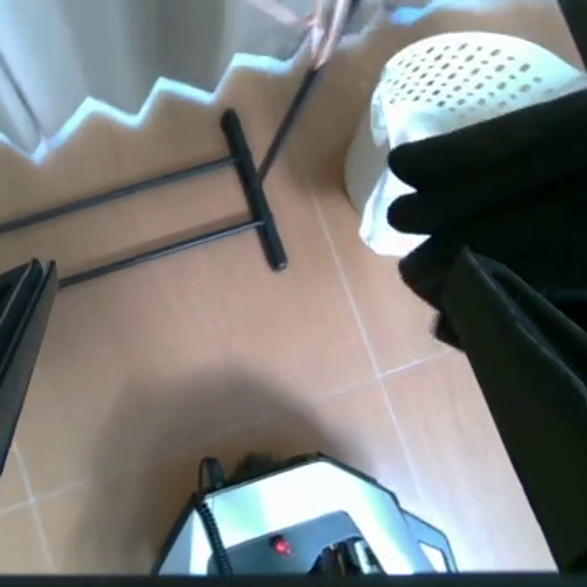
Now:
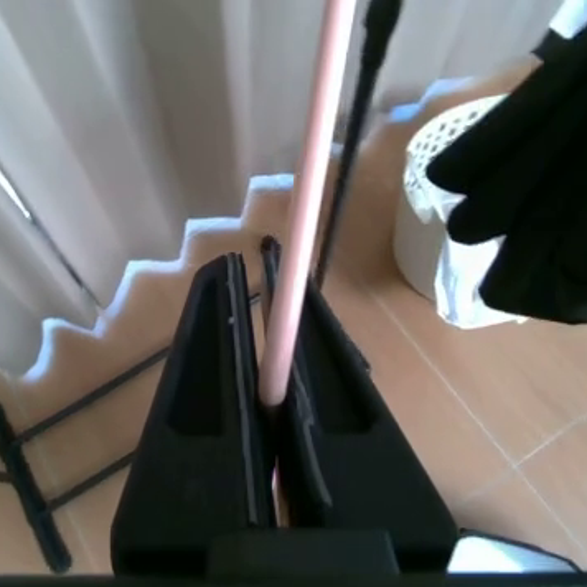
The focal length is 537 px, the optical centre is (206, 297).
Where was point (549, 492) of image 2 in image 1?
[398, 404]
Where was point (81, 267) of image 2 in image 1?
[30, 93]
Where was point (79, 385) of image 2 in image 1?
[9, 207]
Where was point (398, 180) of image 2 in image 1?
[370, 90]
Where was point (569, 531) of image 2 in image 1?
[401, 437]
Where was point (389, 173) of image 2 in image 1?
[367, 78]
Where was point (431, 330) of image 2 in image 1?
[352, 246]
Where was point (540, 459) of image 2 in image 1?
[401, 376]
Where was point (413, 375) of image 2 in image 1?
[322, 279]
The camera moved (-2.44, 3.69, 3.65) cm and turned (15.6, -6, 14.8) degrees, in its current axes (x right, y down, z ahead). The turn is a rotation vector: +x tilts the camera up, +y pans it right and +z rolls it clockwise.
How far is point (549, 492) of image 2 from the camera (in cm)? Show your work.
Same point in image 1: (398, 404)
Lens distortion: too large to triangulate
Depth by eye ≈ 101.8 cm
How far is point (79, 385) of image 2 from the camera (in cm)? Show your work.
Same point in image 1: (9, 207)
Lens distortion: small
Corrected for the turn = (9, 207) rotated by (-15.6, 6, -14.8) degrees = (73, 398)
Shift in y = 398 − 385 = 13 px
Pixels from centre = 398 − 297 = 101 px
Depth = (focal length × move down − pixels from centre × move ahead) ÷ shift = (537 × 3.69 − 101 × 3.65) ÷ 13 = (1981.53 − 368.65) ÷ 13 = 1612.88 ÷ 13 = 124.1 cm
